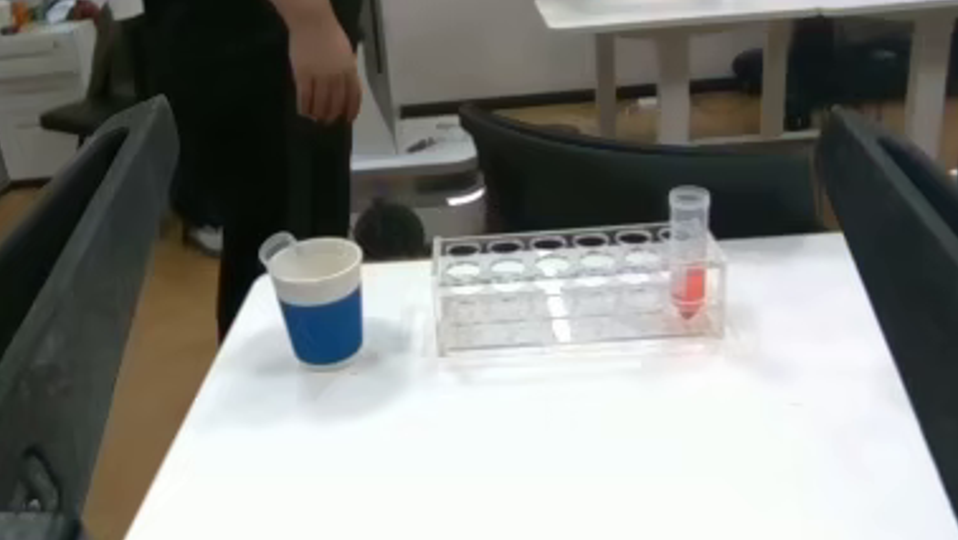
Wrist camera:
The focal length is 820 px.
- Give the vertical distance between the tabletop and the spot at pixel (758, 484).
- 0.000 m
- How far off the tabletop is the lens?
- 0.391 m
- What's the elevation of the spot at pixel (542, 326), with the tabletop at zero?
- 0.017 m
